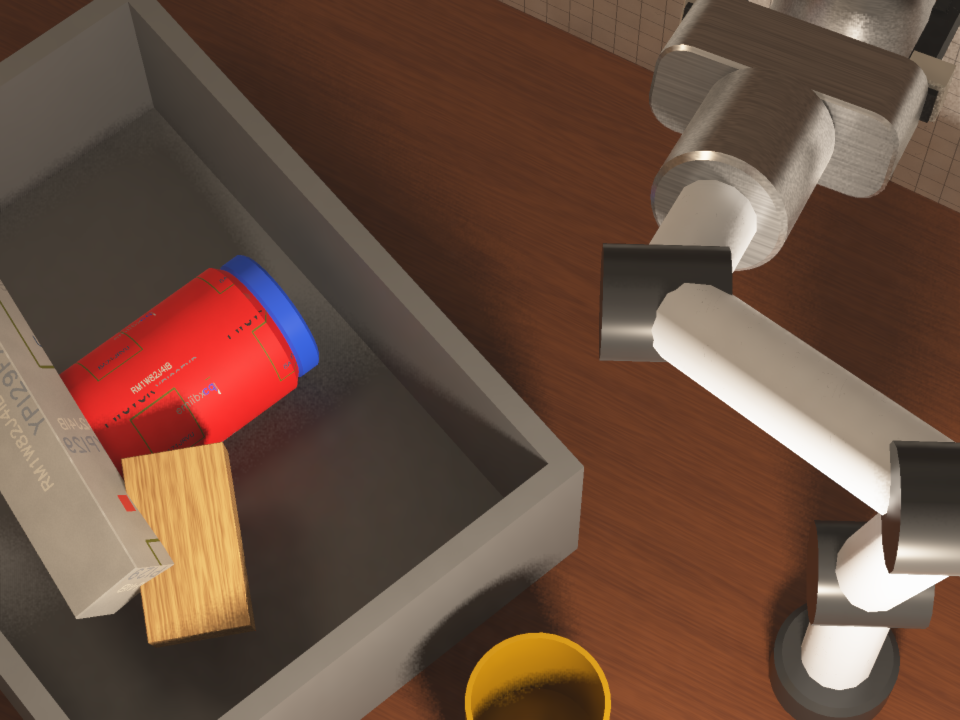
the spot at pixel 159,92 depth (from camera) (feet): 5
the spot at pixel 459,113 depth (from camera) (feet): 5
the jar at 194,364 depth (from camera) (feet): 4
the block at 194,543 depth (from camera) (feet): 4
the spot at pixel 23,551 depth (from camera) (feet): 5
